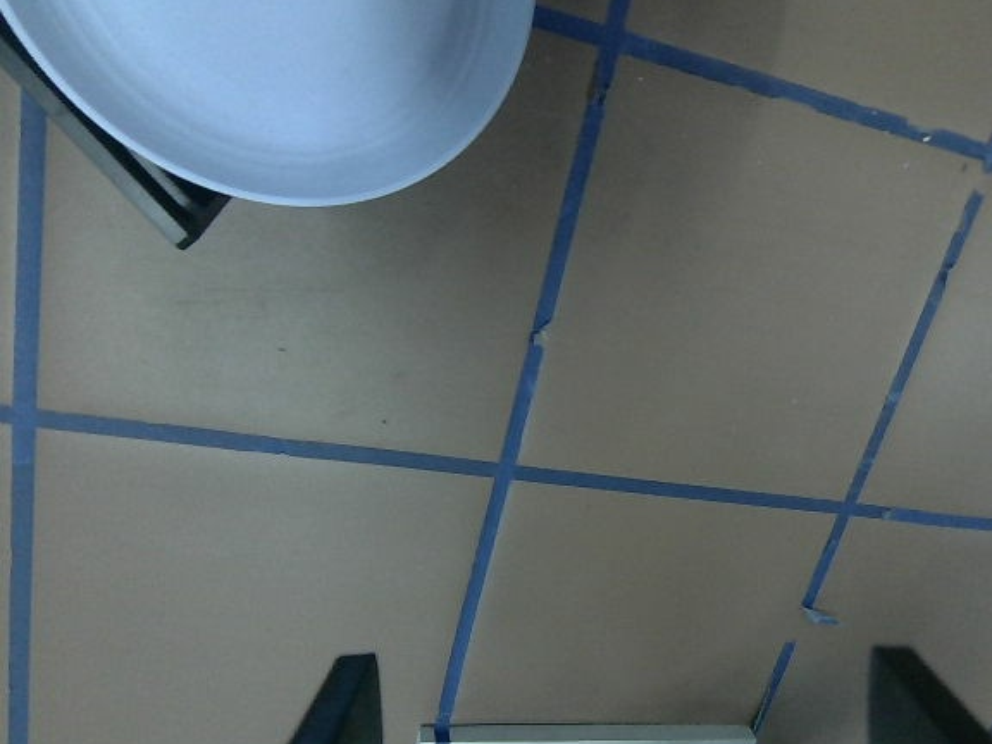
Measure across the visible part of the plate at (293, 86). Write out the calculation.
True size ~ 16.1 cm
Edge pixels: (57, 86), (508, 86)
Size in the image = 508 - 57 = 451 px
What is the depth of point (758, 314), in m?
0.470
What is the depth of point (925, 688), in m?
0.121
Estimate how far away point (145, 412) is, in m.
0.398
